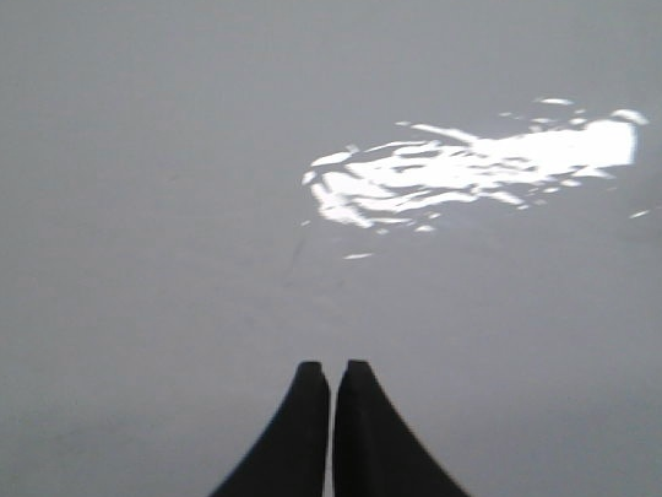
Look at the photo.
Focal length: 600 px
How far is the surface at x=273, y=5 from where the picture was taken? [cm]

Depth: 27.3 centimeters.

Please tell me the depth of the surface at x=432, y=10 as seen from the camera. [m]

Approximately 0.270 meters.

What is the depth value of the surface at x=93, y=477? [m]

Maybe 0.210 meters.

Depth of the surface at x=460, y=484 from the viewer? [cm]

Looks like 20.6 centimeters.

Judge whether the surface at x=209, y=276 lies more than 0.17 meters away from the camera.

yes

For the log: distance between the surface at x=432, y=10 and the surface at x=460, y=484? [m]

Looks like 0.196 meters.

